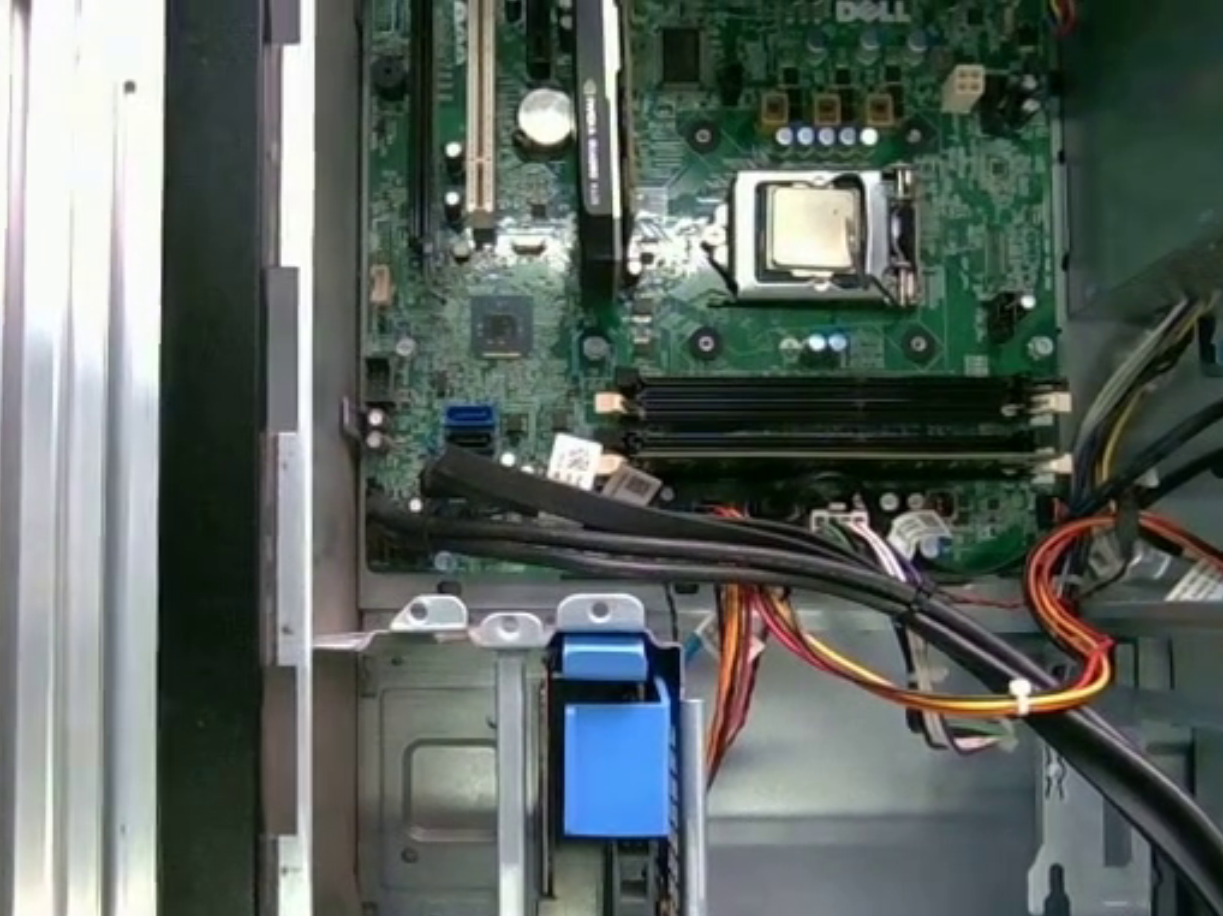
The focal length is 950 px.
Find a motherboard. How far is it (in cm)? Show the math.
Pixel: (700, 248)
Endpoints: (364, 283), (1056, 283)
Span in pixels = 1056 − 364 = 692 px
Real span ≈ 24.5 cm
Distance from the camera = focal length × real span / span in pixels = 950 × 24.5 / 692 = 33.6 cm
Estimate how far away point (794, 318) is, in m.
0.334
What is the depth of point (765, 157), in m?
0.336
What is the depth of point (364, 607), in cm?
33.3
